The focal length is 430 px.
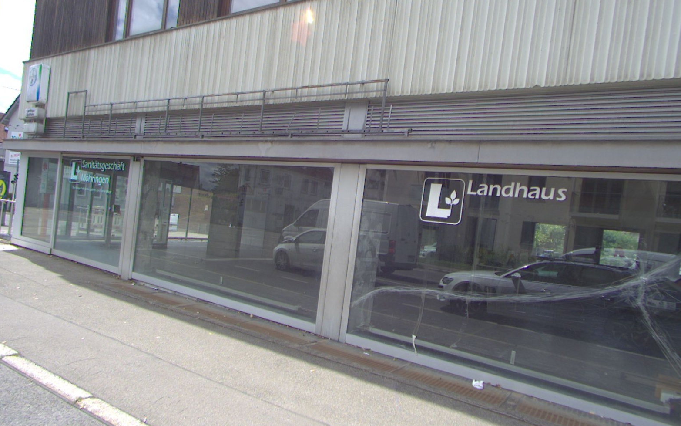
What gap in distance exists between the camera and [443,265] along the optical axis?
685 inches

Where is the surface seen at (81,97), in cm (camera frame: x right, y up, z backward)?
(-560, 240, -953)

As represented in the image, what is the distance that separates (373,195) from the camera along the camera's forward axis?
5778 mm

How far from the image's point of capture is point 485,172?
4.76m

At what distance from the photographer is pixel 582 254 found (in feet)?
44.2

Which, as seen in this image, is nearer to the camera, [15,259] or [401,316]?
[401,316]

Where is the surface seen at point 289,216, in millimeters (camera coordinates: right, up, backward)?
(-1497, -111, -12736)

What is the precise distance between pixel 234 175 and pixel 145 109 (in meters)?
5.24

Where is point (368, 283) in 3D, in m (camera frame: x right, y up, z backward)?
(0.40, -0.95, -5.93)

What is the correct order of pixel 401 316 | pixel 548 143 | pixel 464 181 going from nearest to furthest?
pixel 548 143
pixel 464 181
pixel 401 316

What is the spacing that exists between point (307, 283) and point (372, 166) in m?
5.06

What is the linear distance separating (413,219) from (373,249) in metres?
12.2

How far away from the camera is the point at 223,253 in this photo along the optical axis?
13.3 metres

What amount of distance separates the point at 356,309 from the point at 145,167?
5.25 meters

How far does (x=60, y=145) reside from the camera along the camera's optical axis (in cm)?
944

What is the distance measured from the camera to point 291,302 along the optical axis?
281 inches

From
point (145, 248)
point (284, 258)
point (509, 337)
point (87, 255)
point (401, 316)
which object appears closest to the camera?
point (509, 337)

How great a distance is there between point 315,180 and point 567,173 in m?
8.82

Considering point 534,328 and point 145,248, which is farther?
point 145,248

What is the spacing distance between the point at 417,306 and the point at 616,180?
4.91 metres

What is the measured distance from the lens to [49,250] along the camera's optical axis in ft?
32.9

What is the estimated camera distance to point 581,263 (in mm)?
13443
